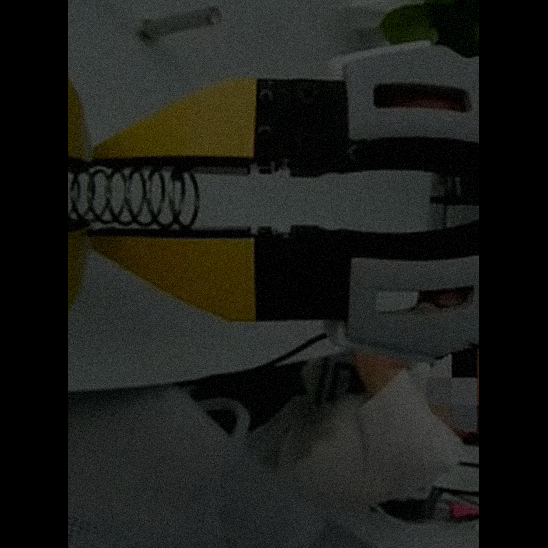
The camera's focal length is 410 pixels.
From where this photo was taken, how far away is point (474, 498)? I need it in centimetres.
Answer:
The depth is 342.4 cm.
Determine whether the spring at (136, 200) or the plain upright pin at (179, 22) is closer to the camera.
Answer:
The spring is closer to the camera.
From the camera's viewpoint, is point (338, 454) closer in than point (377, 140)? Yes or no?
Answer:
no
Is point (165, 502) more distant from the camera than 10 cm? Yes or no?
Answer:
yes
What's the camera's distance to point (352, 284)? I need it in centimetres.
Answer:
Somewhere near 9.8 cm.
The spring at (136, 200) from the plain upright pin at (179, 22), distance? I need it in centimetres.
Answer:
Somewhere around 16.4 cm.
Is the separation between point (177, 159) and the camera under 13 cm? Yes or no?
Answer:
yes
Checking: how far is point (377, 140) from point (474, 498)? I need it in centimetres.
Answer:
459.6 cm or so.
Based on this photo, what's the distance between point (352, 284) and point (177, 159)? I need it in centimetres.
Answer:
Close to 5.3 cm.
